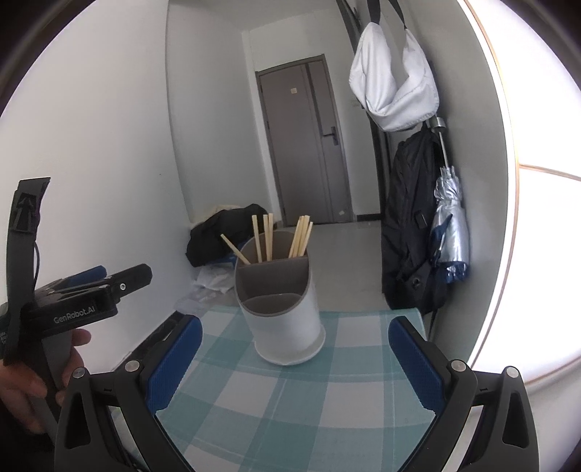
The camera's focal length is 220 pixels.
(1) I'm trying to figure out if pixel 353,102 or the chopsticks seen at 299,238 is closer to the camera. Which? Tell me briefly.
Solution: The chopsticks seen at 299,238, I think.
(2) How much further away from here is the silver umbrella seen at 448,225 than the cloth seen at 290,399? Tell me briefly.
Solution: That's about 96 millimetres.
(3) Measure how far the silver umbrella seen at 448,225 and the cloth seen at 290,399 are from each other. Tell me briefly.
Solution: 386 millimetres or so.
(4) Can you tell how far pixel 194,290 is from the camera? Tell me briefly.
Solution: Around 1267 millimetres.
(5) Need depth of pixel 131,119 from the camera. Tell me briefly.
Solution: Around 794 millimetres.
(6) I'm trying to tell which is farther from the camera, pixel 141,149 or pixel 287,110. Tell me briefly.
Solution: The more distant is pixel 287,110.
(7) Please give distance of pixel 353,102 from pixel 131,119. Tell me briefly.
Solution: They're about 2081 millimetres apart.
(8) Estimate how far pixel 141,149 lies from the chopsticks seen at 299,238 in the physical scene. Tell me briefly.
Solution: It's about 1168 millimetres.
